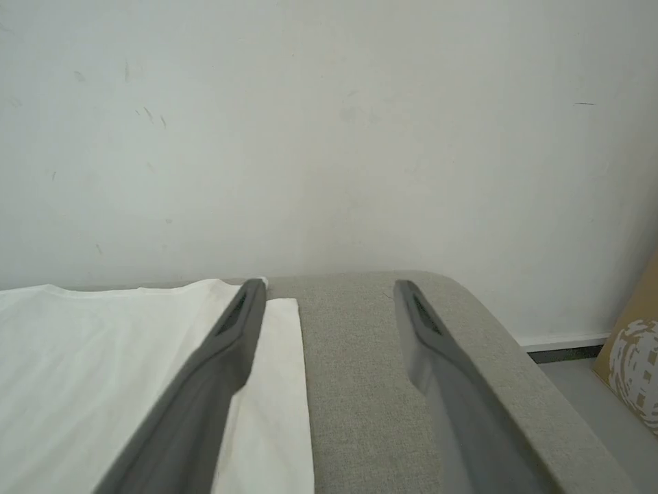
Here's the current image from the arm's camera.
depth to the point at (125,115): 464 mm.
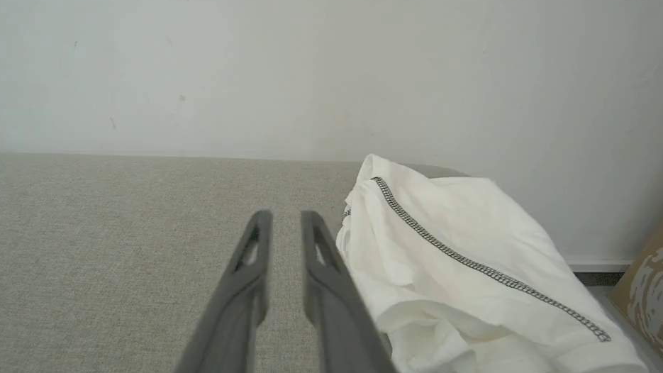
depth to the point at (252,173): 407 mm.
